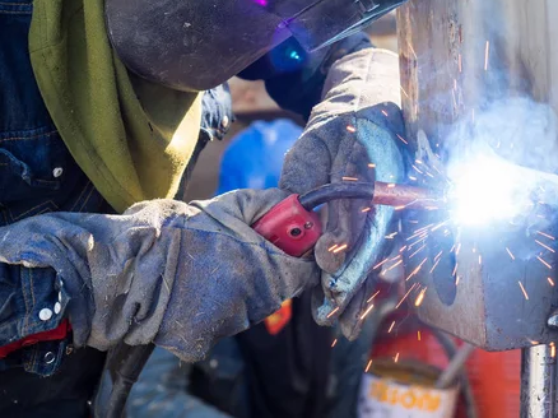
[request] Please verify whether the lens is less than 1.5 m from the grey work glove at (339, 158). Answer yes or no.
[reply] Yes.
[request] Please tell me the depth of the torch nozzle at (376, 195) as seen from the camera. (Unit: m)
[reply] 1.095 m.
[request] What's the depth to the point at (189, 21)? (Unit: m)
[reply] The camera is 1.102 m from the point at (189, 21).
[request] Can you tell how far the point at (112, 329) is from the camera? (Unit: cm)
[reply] About 110.4 cm from the camera.
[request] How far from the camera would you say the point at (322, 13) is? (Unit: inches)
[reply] 42.2 in, roughly.
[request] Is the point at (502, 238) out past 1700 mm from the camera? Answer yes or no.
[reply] No.
